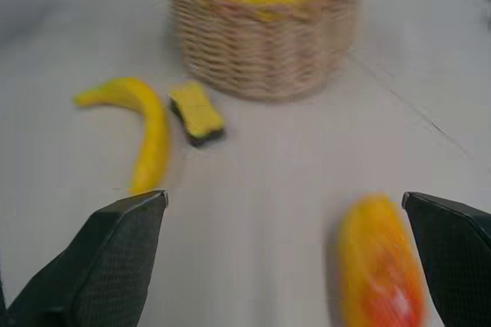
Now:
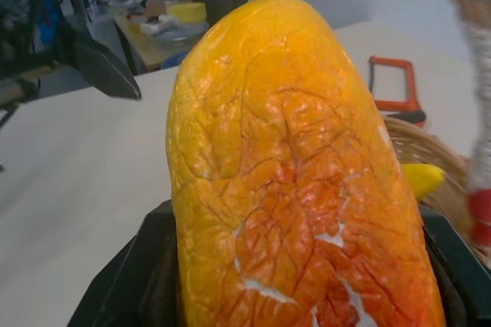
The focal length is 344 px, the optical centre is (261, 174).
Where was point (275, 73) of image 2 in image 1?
out of view
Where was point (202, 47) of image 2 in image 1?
out of view
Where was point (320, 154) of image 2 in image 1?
out of view
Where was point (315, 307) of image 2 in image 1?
out of view
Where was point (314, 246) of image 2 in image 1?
out of view
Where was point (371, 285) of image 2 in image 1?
out of view
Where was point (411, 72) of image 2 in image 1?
out of view
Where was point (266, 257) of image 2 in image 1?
out of view
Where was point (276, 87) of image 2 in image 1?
out of view
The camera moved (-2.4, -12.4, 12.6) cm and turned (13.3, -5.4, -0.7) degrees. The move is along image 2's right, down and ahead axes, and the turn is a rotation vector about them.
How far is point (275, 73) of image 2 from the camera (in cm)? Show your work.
Same point in image 1: out of view, so can't triangulate
Depth by eye ~ 6.2 cm
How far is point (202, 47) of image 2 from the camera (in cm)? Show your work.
Same point in image 1: out of view, so can't triangulate
Depth by eye ~ 7.2 cm
